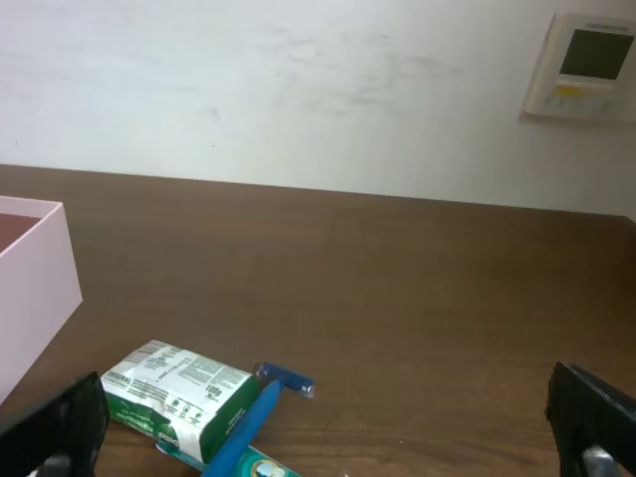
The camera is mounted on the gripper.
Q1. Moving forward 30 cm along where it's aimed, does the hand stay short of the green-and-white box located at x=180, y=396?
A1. no

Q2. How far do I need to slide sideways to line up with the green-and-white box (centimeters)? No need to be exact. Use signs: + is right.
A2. -8

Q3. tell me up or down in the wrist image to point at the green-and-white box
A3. down

